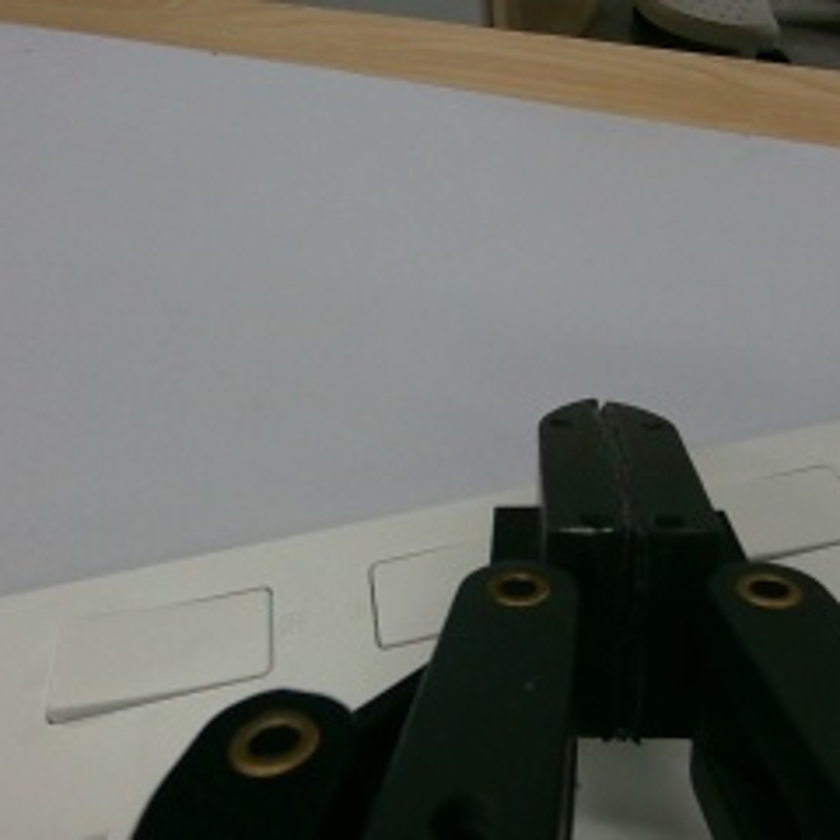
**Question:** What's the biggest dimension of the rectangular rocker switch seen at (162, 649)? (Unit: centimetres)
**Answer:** 3 centimetres.

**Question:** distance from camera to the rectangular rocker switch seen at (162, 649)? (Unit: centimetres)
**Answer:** 10 centimetres.

